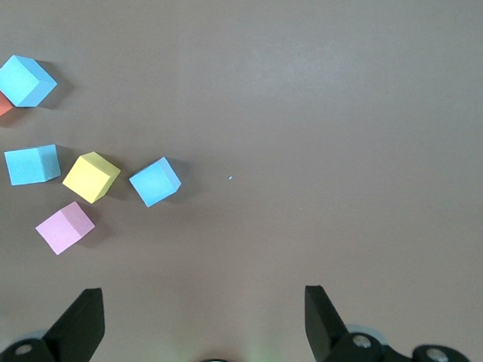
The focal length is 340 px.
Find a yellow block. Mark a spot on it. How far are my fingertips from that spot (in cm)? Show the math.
Where the fingertips would meet: pixel (204, 292), depth ≈ 16.4 cm
Yellow block: pixel (93, 175), depth ≈ 58.4 cm
Forward = object depth − fingertip depth = 58.4 − 16.4 = 42.0 cm
Right of the fingertips ≈ -21.9 cm
Down from the fingertips ≈ -4.8 cm
Straight-line distance = √(forward² + right² + down²) = √(42.0² + (-21.9)² + (-4.8)²) = 47.6 cm
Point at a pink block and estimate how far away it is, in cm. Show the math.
Pixel: (69, 224)
Opposite edges: (54, 213), (75, 241)
Span in pixels = √((75 − 54)² + (241 − 213)²) = 35 px
Physical span ≈ 6.2 cm
Depth = focal length × physical span / span in pixels = 340 × 6.2 / 35 = 60.2 cm
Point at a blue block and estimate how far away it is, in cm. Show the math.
Pixel: (22, 79)
Opposite edges: (8, 97), (40, 65)
Span in pixels = √((40 − 8)² + (97 − 65)²) = 45 px
Physical span ≈ 8.1 cm
Depth = focal length × physical span / span in pixels = 340 × 8.1 / 45 = 61.2 cm
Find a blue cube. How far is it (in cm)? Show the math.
Pixel: (29, 164)
Opposite edges: (29, 147), (35, 182)
Span in pixels = √((35 − 29)² + (182 − 147)²) = 36 px
Physical span ≈ 6.0 cm
Depth = focal length × physical span / span in pixels = 340 × 6.0 / 36 = 56.7 cm
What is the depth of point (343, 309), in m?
0.68
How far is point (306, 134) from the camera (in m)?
0.62
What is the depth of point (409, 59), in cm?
59.4
